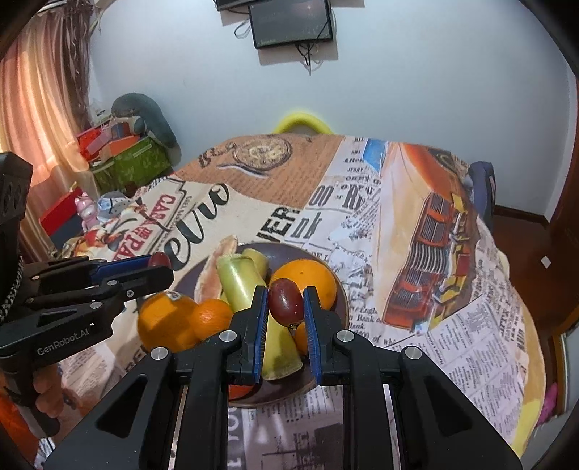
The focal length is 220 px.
is the spot at [207, 89] nearer to camera compared to the spot at [243, 331] -> No
I want to know how far the spot at [402, 316] is from the camera. Report lengths in mm. -> 194
please estimate depth for the spot at [431, 75]
Report lengths in mm. -> 706
Estimate the distance between the camera and the spot at [403, 132]. Report lengths in mm. -> 981
Estimate the camera's range to the spot at [354, 78]. Report lengths in mm. -> 867
Where along the depth axis is the spot at [303, 182], counting from the camera in mm? -> 400
